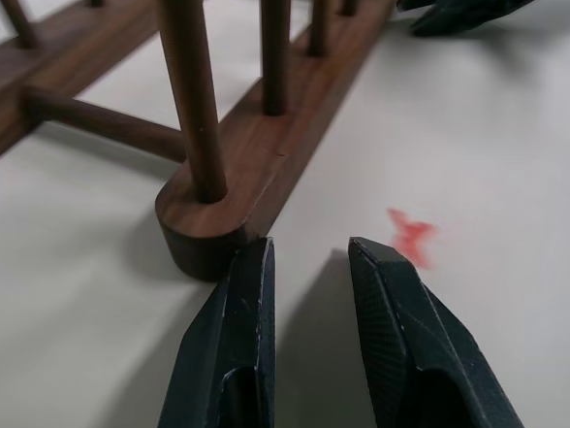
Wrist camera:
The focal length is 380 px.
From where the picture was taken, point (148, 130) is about 129 millimeters away.
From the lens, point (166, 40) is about 69 millimeters away.
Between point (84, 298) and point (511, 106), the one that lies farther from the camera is point (511, 106).
